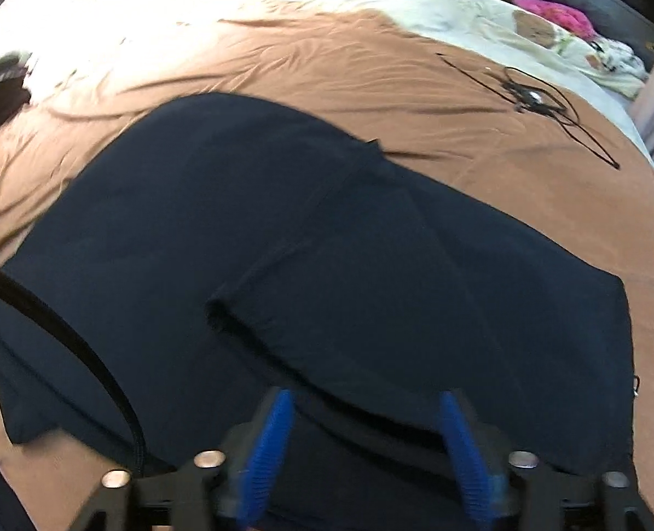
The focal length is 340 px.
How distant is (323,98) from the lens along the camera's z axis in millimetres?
339

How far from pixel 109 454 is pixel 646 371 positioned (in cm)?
38.4

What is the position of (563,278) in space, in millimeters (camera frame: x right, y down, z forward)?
(171, 5, 212)

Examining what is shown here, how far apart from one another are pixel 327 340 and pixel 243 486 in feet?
0.384

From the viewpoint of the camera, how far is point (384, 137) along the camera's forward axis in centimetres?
30.0

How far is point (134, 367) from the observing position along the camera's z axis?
167 mm

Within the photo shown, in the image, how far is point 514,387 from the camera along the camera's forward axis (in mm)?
169

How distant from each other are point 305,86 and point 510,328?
32.2cm

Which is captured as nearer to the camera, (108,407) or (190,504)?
(190,504)

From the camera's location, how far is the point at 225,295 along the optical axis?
0.185 meters

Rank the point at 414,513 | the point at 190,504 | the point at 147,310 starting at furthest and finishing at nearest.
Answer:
1. the point at 147,310
2. the point at 414,513
3. the point at 190,504

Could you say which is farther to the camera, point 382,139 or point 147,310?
point 382,139

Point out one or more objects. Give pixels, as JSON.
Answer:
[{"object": "pants", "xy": [314, 246]}]

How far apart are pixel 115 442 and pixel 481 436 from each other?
0.191 meters

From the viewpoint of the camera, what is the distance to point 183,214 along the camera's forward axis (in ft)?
0.723

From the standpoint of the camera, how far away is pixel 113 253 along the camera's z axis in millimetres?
205

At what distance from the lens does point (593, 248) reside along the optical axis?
0.803 feet

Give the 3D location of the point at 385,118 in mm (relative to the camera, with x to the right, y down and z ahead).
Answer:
(54, -147, 320)
